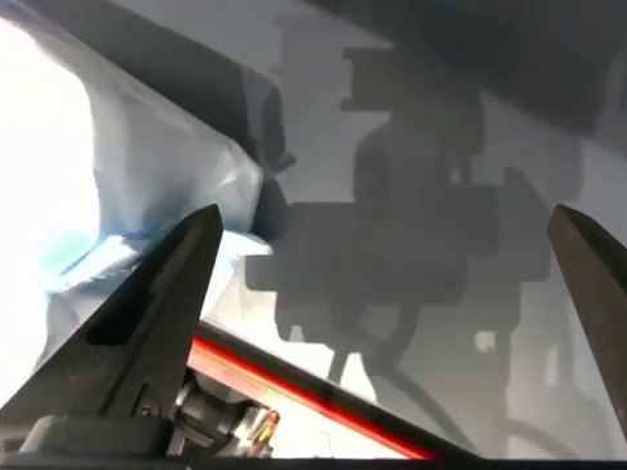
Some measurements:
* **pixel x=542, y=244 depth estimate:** 164 millimetres.
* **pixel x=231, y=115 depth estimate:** 179 millimetres.
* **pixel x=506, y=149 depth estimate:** 166 millimetres.
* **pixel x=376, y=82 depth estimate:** 172 millimetres.
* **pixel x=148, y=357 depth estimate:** 82 millimetres.
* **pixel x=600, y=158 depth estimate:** 162 millimetres.
